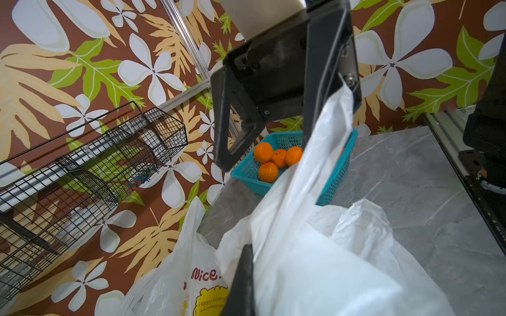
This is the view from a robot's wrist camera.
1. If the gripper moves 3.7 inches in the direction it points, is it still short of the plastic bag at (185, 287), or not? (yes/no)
yes
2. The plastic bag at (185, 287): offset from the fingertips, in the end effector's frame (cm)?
left: 14.2 centimeters / down: 31.9 centimeters / forward: 15.7 centimeters
